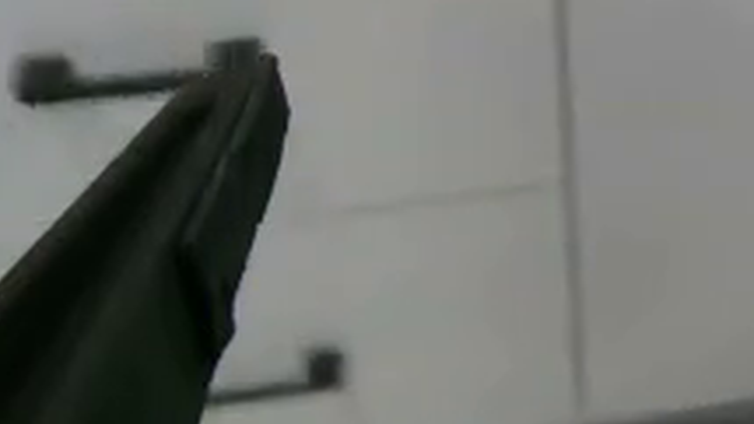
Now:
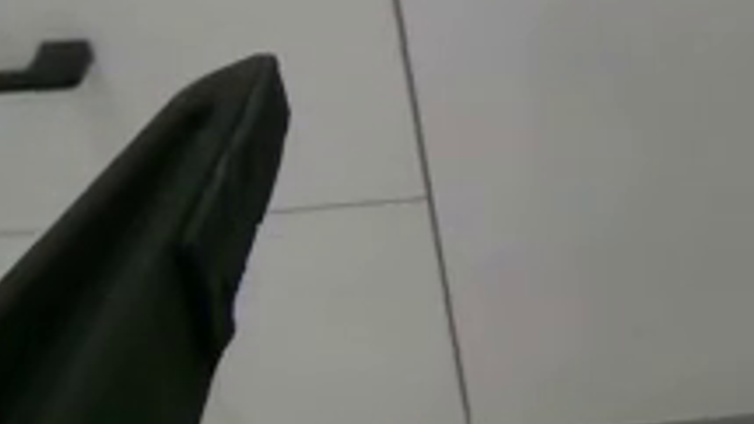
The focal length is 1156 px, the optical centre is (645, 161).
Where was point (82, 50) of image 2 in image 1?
[257, 48]
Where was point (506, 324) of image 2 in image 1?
[628, 305]
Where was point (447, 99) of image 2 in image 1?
[597, 85]
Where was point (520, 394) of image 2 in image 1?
[633, 374]
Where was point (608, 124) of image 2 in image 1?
[744, 104]
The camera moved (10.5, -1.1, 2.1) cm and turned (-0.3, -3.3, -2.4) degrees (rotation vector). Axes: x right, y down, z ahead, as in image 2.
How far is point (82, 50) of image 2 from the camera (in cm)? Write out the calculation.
In image 1: (257, 48)
Lens distortion: small
Corrected for the turn = (257, 48) rotated by (0.3, 3.3, 2.4) degrees = (335, 29)
Shift in x = 335 - 82 = 253 px
Pixels from centre = 335 - 645 = -310 px
Depth = (focal length * move right - pixels from centre * move ahead) / shift = (1156 * 10.5 - (-310) * 2.1) / 253 = (12138 - (-651)) / 253 = 12789 / 253 = 50.5 cm
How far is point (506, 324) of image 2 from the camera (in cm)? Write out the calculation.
In image 1: (628, 305)
Lens distortion: small
Corrected for the turn = (628, 305) rotated by (0.3, 3.3, 2.4) degrees = (689, 300)
Shift in x = 689 - 506 = 183 px
Pixels from centre = 689 - 645 = 44 px
Depth = (focal length * move right - pixels from centre * move ahead) / shift = (1156 * 10.5 - 44 * 2.1) / 183 = (12138 - 92.4) / 183 = 12045.6 / 183 = 65.8 cm
